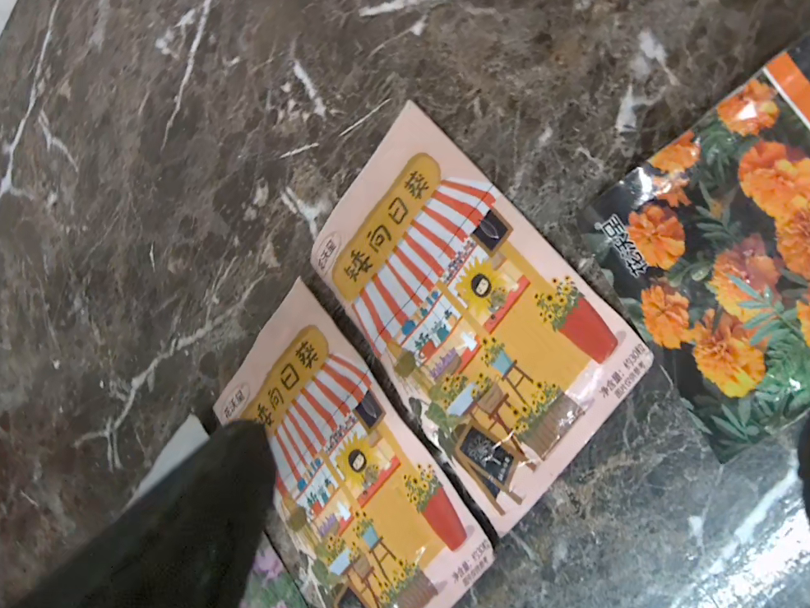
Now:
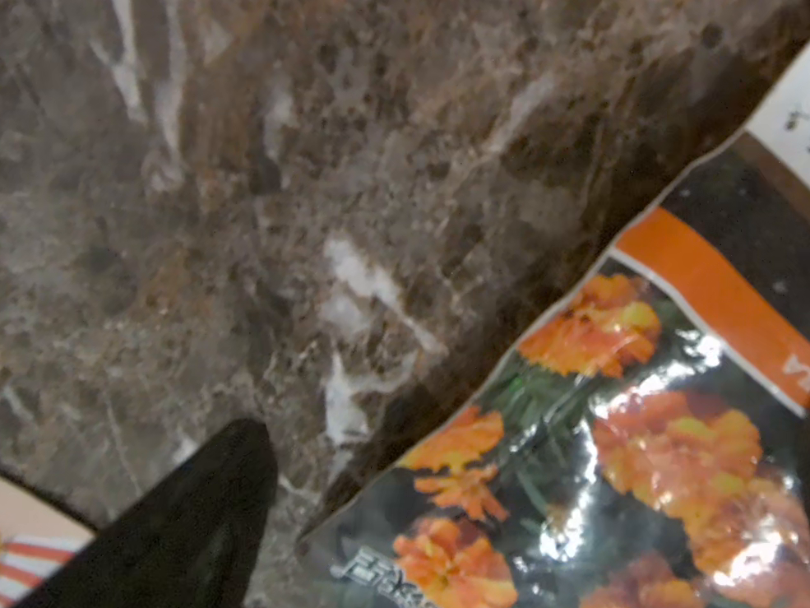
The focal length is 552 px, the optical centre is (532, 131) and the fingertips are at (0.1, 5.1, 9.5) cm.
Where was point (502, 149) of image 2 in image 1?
out of view
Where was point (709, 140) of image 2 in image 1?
out of view
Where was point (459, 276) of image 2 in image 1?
[693, 49]
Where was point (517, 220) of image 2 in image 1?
[722, 25]
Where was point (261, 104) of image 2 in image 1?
out of view
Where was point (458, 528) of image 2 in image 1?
[662, 211]
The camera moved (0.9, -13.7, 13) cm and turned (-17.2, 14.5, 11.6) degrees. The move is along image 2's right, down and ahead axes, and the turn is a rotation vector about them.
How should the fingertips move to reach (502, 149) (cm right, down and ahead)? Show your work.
Same point in image 1: out of view, so can't triangulate
Depth by eye ≈ 9.1 cm
Right of the camera = (x − centre x) × depth / focal length = (502 − 532) × 9.1 / 552 = -0.5 cm
Down from the camera = (y − centre y) × depth / focal length = (149 − 131) × 9.1 / 552 = 0.3 cm
From the fingertips = (right, down, depth) − fingertips = (-0.5, 0.3, 9.1) − (0.1, 5.1, 9.5) = (-0.6, -4.8, -0.4) cm
Is that point where the fingertips would close? no
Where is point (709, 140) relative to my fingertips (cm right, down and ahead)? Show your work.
Same point in image 1: out of view, so can't triangulate
Depth by eye ≈ 8.7 cm
Right of the camera = (x − centre x) × depth / focal length = (709 − 532) × 8.7 / 552 = 2.8 cm
Down from the camera = (y − centre y) × depth / focal length = (140 − 131) × 8.7 / 552 = 0.1 cm
From the fingertips = (right, down, depth) − fingertips = (2.8, 0.1, 8.7) − (0.1, 5.1, 9.5) = (2.7, -5.0, -0.8) cm
Is that point where the fingertips would close? no
